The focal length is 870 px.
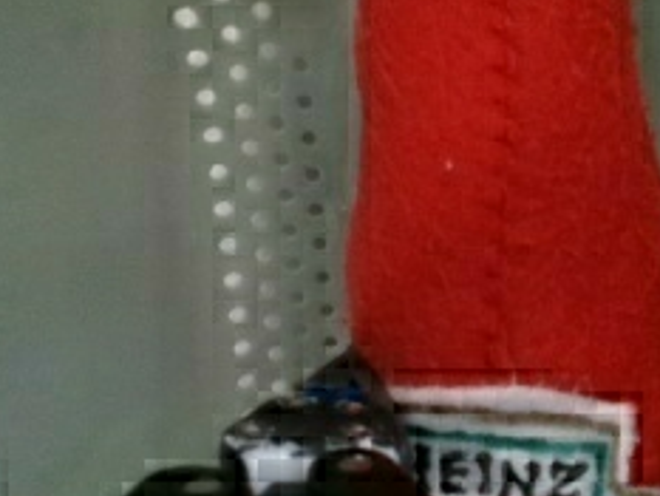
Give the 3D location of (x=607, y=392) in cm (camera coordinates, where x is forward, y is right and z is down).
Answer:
(13.6, 4.3, 2.3)

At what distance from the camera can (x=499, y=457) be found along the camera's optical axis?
0.137 m

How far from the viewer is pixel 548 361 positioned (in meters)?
0.136

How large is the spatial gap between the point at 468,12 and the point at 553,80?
17 mm

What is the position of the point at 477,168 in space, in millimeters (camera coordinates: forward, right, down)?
(136, 23, -12)

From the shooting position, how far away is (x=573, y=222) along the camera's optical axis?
135mm

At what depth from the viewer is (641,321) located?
5.40 inches

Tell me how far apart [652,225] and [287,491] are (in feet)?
0.235

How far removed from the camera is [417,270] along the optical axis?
139 mm

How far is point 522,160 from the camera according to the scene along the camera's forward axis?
0.442 ft

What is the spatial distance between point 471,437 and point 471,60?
5.9 cm

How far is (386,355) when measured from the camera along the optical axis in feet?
0.460

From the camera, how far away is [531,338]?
0.136 m

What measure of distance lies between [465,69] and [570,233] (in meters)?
0.031

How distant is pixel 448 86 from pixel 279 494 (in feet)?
0.219

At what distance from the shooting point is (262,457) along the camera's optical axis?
113 mm

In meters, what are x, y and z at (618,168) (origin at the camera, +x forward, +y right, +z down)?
(0.136, 0.046, -0.013)

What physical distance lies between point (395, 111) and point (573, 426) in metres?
0.057
